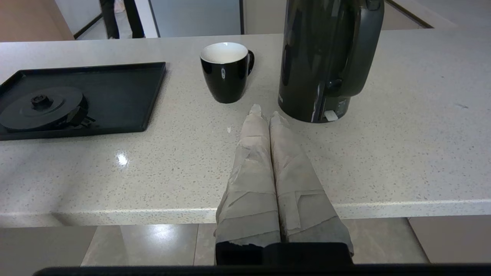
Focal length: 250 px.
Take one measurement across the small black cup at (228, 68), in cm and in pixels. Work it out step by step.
True span ≈ 12.0 cm
Edges: (224, 42), (234, 101)
Span in pixels = sqrt((234 - 224)^2 + (101 - 42)^2) = 60 px
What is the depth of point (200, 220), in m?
0.344
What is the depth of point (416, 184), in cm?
35.5
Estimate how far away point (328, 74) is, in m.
0.374
